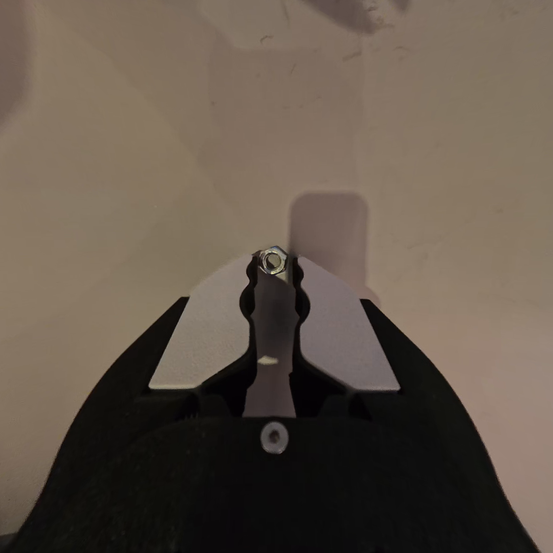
Prompt: At what distance from the camera does the surface at 539,361 appear?
(A) 255mm
(B) 44mm
(C) 142mm
(D) 79mm
Response: (C) 142mm

Prompt: 90mm: is the surface at 42,106 farther than that from the camera?
(A) Yes
(B) No
Response: (A) Yes

Prompt: Check whether the distance from the camera to the surface at 352,7 exceeds 300mm.
(A) Yes
(B) No
Response: (B) No

